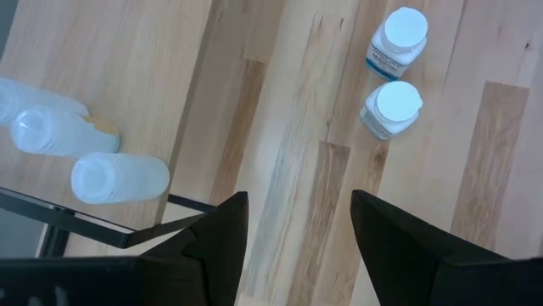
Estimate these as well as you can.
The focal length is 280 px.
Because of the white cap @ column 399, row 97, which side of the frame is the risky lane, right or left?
right
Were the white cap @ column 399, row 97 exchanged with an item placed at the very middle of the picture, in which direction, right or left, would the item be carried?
right
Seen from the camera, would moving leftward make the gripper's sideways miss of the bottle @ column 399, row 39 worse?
yes
